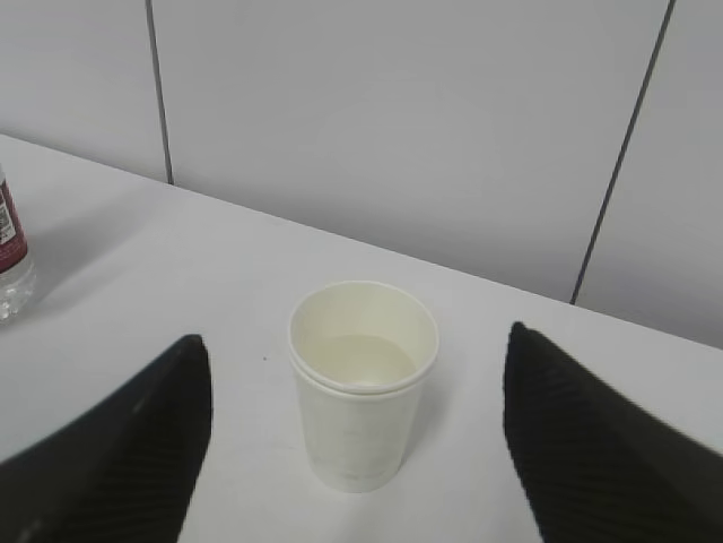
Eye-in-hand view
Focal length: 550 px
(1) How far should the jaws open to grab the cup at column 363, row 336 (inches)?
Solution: 2.3 inches.
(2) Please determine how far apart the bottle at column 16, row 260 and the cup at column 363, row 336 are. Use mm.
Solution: 258 millimeters.
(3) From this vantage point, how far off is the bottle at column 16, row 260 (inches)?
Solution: 15.1 inches.
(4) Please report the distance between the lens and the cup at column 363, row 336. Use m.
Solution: 0.291 meters.
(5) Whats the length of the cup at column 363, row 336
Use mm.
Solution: 106 millimeters.
